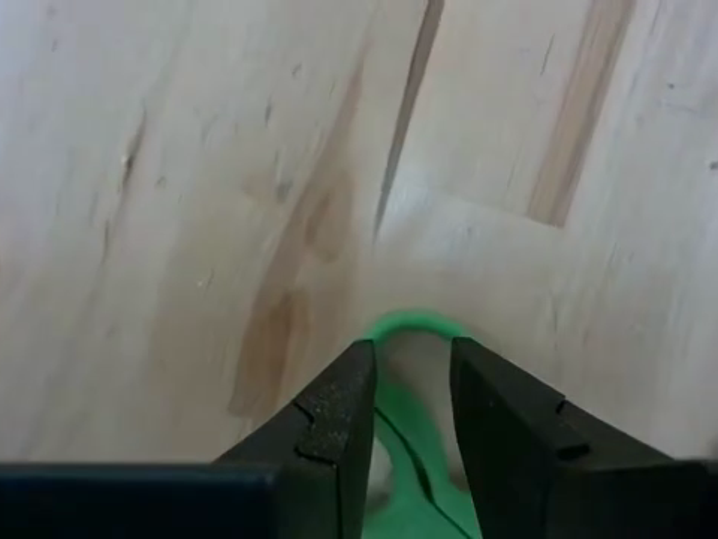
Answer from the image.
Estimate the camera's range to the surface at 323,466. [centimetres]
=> 5.6 cm
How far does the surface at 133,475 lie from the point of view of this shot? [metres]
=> 0.035 m
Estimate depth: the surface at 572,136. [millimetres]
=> 113 mm
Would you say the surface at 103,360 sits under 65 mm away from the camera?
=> no
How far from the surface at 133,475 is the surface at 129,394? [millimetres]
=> 85 mm
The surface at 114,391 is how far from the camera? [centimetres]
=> 11.1 cm
